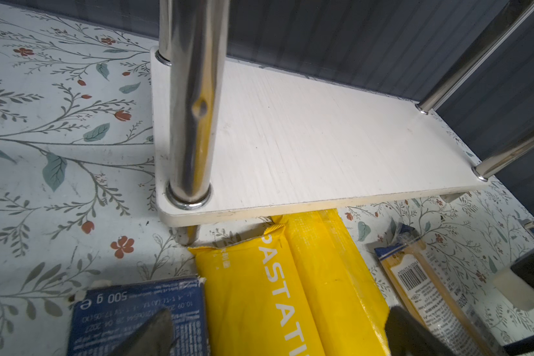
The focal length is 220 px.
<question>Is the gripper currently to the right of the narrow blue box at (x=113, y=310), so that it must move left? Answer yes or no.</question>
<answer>Yes</answer>
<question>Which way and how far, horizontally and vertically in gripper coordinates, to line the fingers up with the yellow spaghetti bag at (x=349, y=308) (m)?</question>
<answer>You'd move 0.062 m right and 0.083 m down.</answer>
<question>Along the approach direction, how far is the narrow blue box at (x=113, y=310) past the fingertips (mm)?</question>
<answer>23 mm along the approach axis.</answer>
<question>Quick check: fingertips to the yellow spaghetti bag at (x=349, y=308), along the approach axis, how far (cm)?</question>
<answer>About 6.6 cm along the axis.</answer>
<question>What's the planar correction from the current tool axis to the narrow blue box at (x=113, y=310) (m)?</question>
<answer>Shift 0.097 m left and 0.026 m down.</answer>
